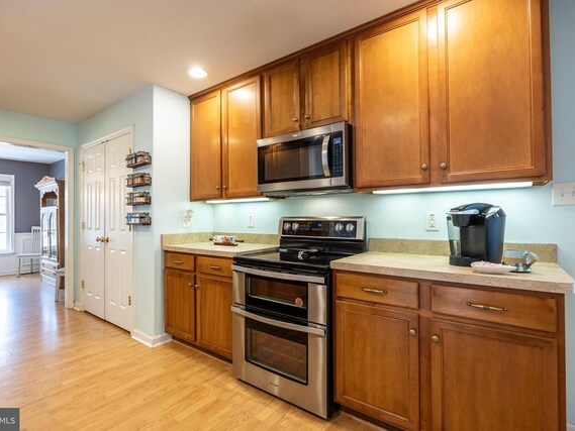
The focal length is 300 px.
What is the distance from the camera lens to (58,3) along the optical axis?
5.53ft

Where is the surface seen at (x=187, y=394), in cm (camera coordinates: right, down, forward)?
(-68, 121, 201)

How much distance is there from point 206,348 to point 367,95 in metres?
2.32

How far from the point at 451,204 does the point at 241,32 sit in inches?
70.5

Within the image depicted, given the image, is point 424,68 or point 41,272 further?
point 41,272

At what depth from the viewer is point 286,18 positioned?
1.90m

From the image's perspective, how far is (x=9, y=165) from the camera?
243 inches

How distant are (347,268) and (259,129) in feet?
4.60

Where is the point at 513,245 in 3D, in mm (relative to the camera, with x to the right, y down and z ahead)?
(1290, 173, 1788)

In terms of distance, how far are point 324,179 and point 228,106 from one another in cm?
127

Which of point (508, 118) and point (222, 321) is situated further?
point (222, 321)

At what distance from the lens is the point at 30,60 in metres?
2.29

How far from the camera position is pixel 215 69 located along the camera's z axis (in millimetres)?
2511

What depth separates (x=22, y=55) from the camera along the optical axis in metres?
2.21

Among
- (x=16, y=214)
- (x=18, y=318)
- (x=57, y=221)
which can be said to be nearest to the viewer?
(x=18, y=318)

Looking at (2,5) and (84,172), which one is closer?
(2,5)

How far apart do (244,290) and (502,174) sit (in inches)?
65.8

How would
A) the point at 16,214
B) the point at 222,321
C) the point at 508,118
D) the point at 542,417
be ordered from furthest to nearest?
1. the point at 16,214
2. the point at 222,321
3. the point at 508,118
4. the point at 542,417

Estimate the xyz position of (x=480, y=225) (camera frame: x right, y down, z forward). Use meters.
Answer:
(0.97, 0.05, 1.58)

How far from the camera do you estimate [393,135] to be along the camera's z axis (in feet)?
6.19

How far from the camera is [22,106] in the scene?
322 cm

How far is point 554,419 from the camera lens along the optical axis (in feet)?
4.14

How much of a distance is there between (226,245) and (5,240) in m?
6.48
